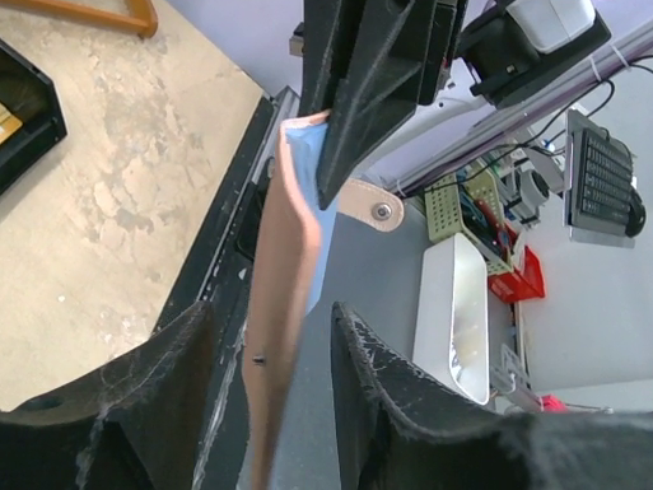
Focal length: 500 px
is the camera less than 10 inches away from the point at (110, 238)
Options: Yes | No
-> No
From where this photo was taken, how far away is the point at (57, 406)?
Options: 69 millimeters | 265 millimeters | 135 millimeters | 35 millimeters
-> 69 millimeters
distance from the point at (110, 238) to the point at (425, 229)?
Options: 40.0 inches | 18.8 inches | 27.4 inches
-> 27.4 inches
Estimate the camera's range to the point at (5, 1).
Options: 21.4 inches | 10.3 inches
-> 21.4 inches
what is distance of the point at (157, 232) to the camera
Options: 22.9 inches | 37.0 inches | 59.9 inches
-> 22.9 inches
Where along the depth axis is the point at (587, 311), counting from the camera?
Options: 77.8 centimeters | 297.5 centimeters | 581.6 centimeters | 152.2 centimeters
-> 297.5 centimeters
